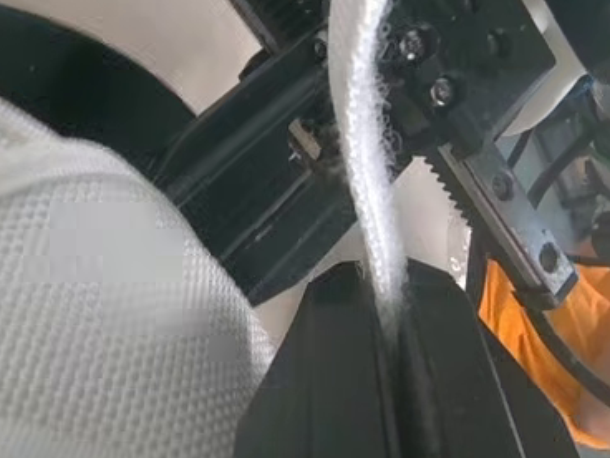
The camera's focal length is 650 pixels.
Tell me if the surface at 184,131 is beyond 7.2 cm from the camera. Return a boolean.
true
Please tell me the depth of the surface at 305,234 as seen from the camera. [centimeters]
11.0 cm
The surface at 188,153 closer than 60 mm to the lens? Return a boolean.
false
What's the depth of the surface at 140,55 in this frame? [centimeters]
17.6 cm
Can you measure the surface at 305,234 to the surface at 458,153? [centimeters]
2.9 cm
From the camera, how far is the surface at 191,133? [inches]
4.1 in
